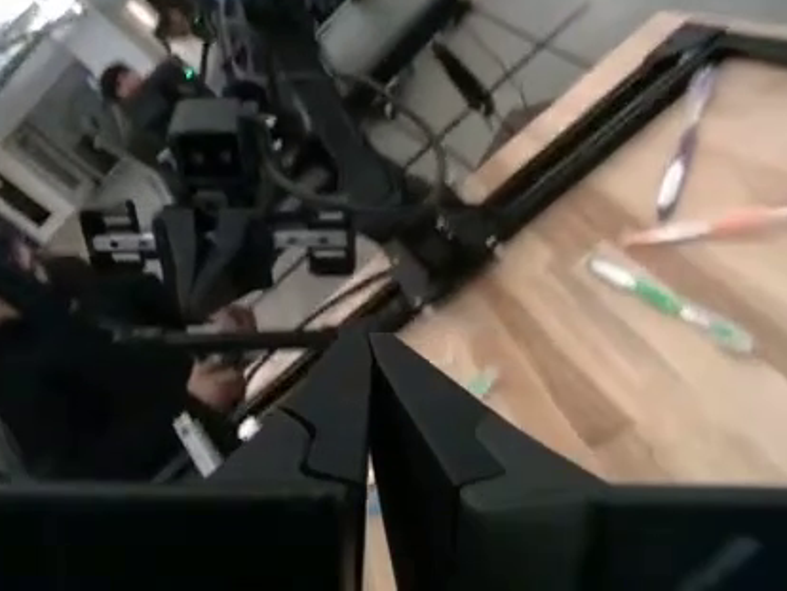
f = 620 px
(1) Guess how far the toothbrush @ <729, 335> is from the lens. Answer in a sentence.
Solution: The scene depth at the toothbrush @ <729, 335> is 0.445 meters.
(2) Is the toothbrush @ <729, 335> on the gripper's right or left side? Answer in a sentence.
Solution: With the gripper as reference, the toothbrush @ <729, 335> sits to the right.
